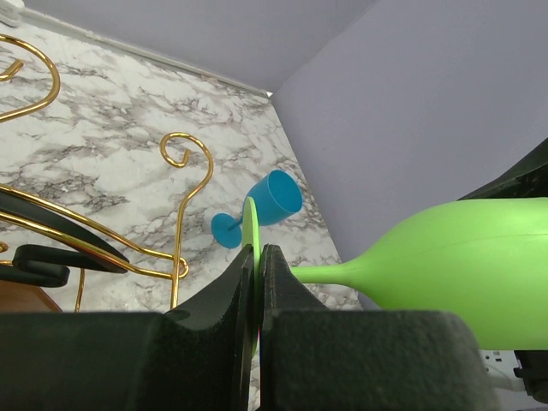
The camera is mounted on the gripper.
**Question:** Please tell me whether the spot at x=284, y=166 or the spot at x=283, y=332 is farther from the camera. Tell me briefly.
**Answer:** Looks like the spot at x=284, y=166.

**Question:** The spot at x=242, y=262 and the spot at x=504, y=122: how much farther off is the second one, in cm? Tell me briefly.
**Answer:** By about 59.2 cm.

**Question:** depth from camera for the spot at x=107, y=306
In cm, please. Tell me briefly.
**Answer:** About 44.1 cm from the camera.

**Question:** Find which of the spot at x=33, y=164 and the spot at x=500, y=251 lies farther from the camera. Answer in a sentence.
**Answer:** That would be the spot at x=33, y=164.

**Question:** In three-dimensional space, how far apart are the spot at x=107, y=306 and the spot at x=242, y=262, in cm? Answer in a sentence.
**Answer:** I'd say 40.3 cm.

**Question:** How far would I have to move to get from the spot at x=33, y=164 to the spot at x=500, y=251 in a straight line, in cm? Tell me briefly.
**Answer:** Looks like 53.2 cm.

